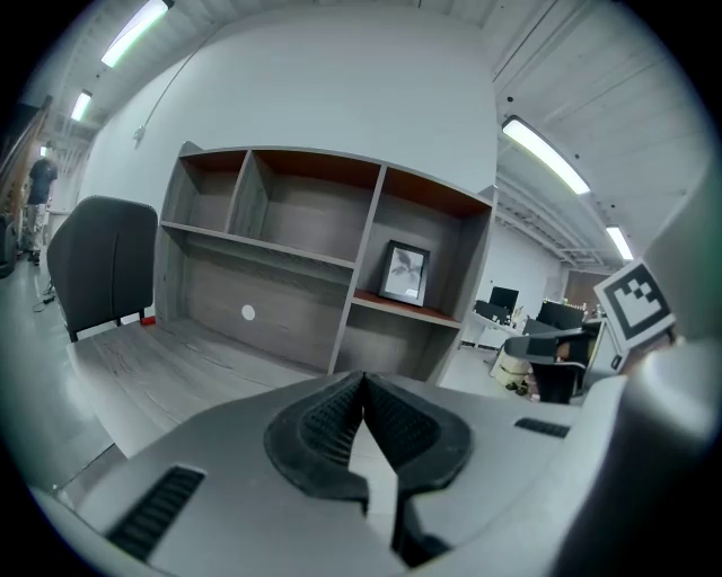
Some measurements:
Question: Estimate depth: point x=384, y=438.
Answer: 8.1 cm.

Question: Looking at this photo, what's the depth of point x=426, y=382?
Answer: 40.4 cm.

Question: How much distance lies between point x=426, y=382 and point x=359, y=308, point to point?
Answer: 27.4 cm.

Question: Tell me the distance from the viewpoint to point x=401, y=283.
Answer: 40.9 cm.

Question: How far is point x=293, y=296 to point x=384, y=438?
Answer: 43.9 cm.

